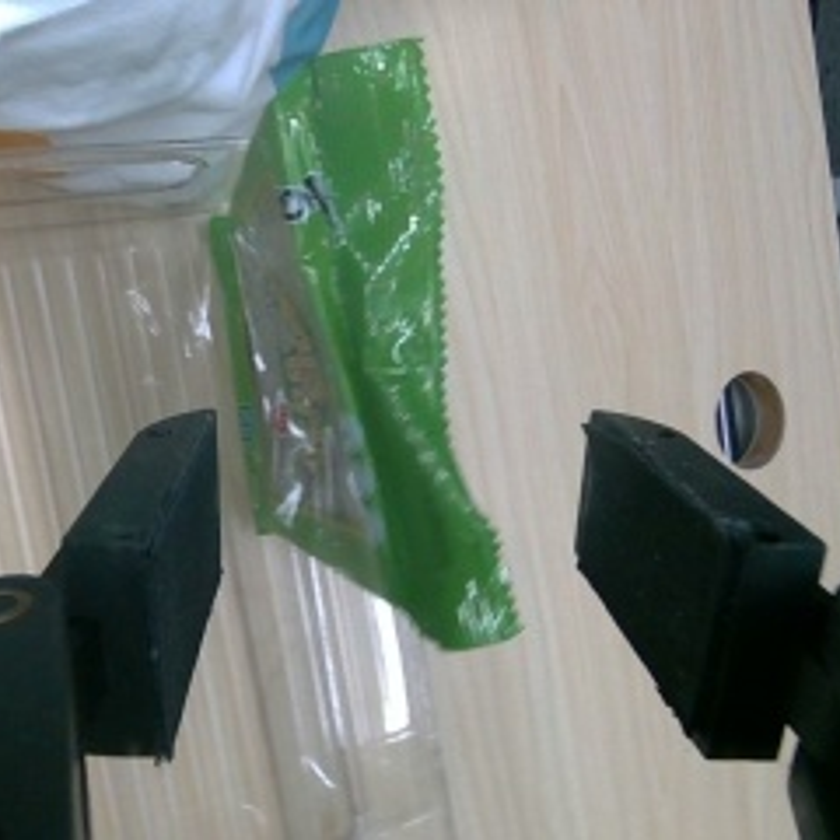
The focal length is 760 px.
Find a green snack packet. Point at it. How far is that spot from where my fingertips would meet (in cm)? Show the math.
Where the fingertips would meet: pixel (395, 463), depth: about 11.2 cm
Green snack packet: pixel (327, 236), depth: about 14.9 cm
Forward = object depth - fingertip depth = 14.9 - 11.2 = 3.7 cm
Right of the fingertips: about -1.0 cm
Down from the fingertips: about -4.2 cm
Straight-line distance = sqrt(forward^2 + right^2 + down^2) = sqrt(3.7^2 + (-1.0)^2 + (-4.2)^2) = 5.7 cm
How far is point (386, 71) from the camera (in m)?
0.140
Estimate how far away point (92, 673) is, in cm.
7.0
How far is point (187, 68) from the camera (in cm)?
18.9
